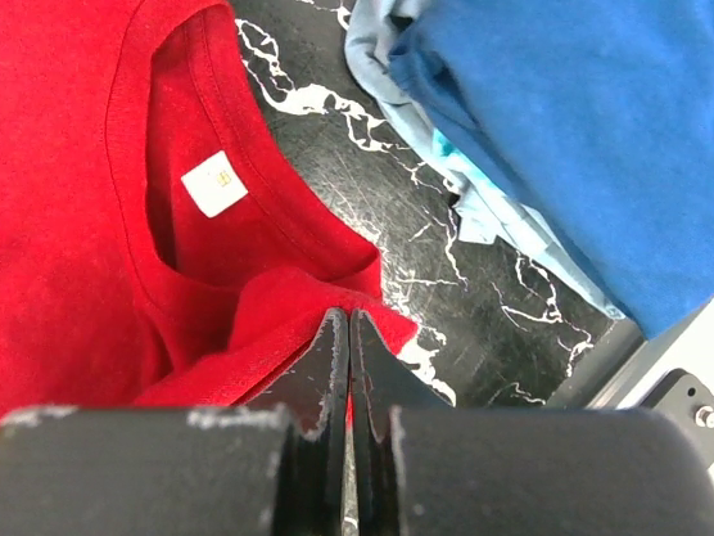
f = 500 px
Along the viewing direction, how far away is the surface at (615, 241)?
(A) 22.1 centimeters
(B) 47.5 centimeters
(A) 22.1 centimeters
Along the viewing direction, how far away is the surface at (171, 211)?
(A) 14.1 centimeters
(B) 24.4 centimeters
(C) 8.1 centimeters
(B) 24.4 centimeters
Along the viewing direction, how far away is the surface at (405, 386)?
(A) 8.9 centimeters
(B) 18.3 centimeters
(A) 8.9 centimeters
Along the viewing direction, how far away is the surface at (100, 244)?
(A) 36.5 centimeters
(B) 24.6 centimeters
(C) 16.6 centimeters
(B) 24.6 centimeters
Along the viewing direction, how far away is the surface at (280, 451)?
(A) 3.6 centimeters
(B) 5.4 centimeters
(A) 3.6 centimeters
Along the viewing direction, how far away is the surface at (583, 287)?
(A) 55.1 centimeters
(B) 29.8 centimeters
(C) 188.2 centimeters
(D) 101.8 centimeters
(B) 29.8 centimeters
